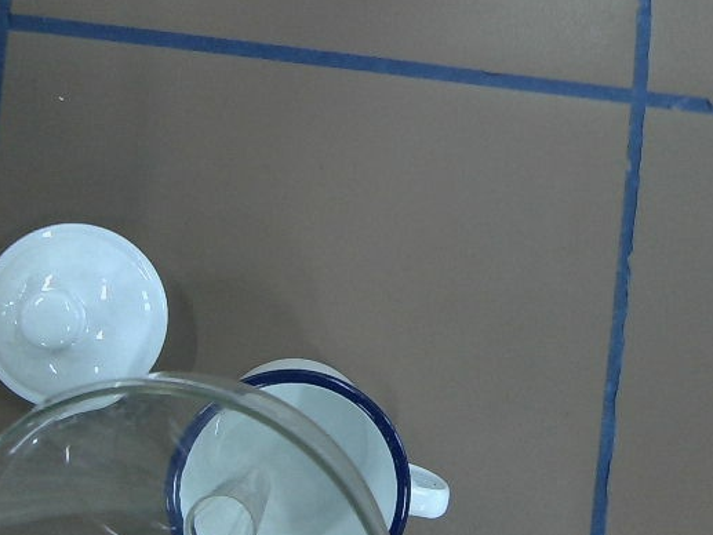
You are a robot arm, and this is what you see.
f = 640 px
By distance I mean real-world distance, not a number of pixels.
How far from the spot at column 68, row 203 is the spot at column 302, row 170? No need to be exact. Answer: 14 centimeters
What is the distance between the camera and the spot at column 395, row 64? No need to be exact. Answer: 40 centimeters
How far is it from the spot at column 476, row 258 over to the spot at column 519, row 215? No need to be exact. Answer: 4 centimeters
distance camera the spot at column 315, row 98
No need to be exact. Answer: 39 centimeters
